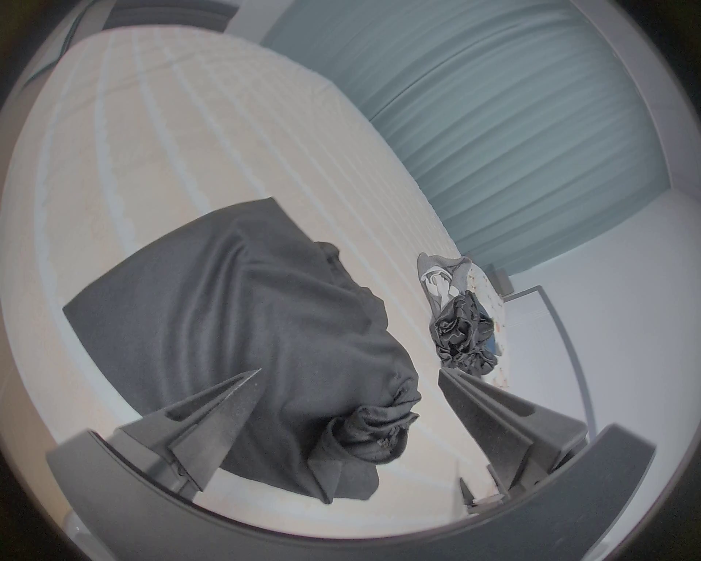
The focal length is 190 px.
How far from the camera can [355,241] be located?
301mm

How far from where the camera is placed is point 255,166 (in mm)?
209

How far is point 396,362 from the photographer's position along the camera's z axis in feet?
0.740

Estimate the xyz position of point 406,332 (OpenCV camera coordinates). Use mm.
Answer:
(95, 88, 305)

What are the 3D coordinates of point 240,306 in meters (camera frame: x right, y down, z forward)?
(-0.082, 0.020, 0.131)

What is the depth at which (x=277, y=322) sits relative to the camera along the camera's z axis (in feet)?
0.483

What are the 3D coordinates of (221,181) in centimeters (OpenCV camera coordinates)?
(-13.9, -10.8, 16.8)

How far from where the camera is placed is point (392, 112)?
3.552 feet

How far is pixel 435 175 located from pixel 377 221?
3.924 feet

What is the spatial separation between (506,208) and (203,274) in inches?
66.38

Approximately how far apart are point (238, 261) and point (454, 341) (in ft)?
1.308

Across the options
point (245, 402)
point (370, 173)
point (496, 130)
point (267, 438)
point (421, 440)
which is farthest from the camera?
point (496, 130)

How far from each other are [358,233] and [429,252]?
37.5 cm

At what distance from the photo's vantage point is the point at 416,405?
25.4 cm

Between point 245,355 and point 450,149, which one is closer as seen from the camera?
point 245,355

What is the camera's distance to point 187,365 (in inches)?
3.58

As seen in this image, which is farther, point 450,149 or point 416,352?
point 450,149

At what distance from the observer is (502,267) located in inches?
52.91

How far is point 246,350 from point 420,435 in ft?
0.942

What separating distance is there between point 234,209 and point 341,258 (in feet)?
0.479

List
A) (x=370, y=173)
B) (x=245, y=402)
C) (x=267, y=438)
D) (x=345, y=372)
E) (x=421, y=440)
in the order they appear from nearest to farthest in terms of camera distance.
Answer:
(x=245, y=402)
(x=267, y=438)
(x=345, y=372)
(x=421, y=440)
(x=370, y=173)

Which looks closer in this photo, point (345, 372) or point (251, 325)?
point (251, 325)

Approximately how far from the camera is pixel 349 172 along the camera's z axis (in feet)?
1.311
